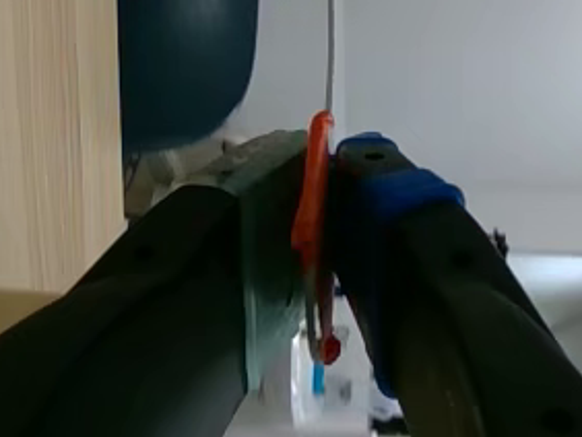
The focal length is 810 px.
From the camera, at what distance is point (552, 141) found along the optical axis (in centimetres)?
215.7

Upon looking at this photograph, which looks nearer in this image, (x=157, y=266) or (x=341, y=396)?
(x=157, y=266)

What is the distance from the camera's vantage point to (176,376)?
8.7 cm

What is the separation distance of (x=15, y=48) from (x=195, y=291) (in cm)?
35.2

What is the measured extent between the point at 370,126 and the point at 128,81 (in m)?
1.66

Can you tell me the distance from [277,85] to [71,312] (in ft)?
6.48

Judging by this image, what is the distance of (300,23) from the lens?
1741 millimetres

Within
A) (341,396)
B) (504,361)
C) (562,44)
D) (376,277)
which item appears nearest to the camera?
(504,361)

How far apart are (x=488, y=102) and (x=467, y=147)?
30.0 cm

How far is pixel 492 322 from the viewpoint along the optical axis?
0.08 m

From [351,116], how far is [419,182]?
2071 millimetres

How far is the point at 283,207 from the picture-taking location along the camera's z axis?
115mm

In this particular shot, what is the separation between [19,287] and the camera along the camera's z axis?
17.11 inches

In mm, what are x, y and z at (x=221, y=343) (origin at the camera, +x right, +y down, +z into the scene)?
(-8, 14, 98)

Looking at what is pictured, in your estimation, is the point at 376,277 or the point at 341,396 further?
the point at 341,396

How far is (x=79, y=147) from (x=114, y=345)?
43.5 cm

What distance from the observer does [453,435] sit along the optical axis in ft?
0.26

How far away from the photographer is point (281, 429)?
8.020ft

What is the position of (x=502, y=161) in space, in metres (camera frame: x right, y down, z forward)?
(0.626, -0.166, 2.341)

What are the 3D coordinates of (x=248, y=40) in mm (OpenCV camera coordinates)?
(-32, -137, 622)

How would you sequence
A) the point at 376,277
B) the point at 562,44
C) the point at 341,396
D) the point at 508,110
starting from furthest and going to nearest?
1. the point at 341,396
2. the point at 508,110
3. the point at 562,44
4. the point at 376,277

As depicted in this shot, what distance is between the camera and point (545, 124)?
2.06 meters

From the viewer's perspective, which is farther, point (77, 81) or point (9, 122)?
point (77, 81)
